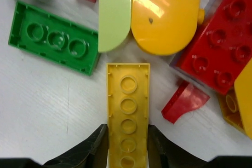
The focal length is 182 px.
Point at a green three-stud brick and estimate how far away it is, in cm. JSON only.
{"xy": [53, 38], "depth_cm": 13.2}
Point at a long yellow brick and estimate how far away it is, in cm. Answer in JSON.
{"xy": [128, 108], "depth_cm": 13.7}
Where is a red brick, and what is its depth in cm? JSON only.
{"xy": [228, 39], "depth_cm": 9.6}
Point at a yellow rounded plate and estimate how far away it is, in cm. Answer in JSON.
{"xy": [163, 16], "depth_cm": 10.1}
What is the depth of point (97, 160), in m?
0.094
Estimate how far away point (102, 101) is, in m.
0.147
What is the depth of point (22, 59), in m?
0.143
